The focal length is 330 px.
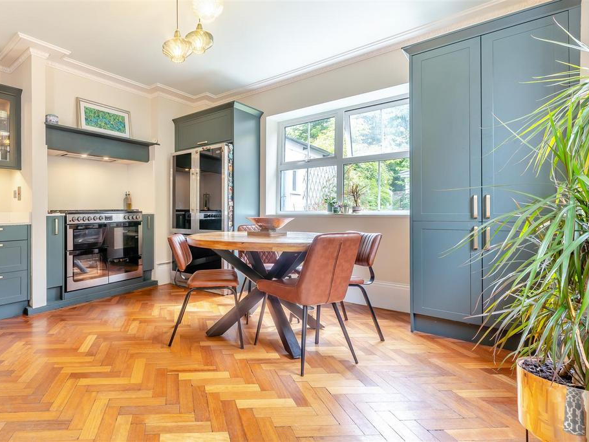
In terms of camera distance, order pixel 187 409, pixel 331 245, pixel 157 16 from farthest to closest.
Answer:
pixel 157 16, pixel 331 245, pixel 187 409

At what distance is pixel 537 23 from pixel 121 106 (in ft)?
14.3

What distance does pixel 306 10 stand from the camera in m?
2.75

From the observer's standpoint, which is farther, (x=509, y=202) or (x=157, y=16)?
(x=157, y=16)

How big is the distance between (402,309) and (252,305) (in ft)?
5.27

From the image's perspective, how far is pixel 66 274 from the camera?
133 inches

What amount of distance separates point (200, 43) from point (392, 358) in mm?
2473

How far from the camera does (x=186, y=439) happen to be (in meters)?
1.36

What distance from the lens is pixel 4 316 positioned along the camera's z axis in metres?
2.97

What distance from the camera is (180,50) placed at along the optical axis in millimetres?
2219

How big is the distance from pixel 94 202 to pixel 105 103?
1.27 meters

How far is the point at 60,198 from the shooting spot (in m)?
3.82

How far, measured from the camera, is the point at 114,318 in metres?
2.96

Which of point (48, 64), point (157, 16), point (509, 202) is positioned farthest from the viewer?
point (48, 64)

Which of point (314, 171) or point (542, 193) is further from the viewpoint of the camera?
point (314, 171)

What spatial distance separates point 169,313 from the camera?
124 inches

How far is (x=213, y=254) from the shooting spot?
13.3ft

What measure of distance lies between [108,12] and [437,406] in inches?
145

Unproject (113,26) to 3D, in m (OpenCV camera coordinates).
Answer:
(-1.66, -1.78, 2.95)

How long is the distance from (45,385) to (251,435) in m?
1.24

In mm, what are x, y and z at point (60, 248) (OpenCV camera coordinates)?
(-2440, 282, 3345)

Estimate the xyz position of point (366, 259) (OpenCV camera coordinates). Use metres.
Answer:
(0.56, 0.30, 2.56)

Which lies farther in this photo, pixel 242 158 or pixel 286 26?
pixel 242 158
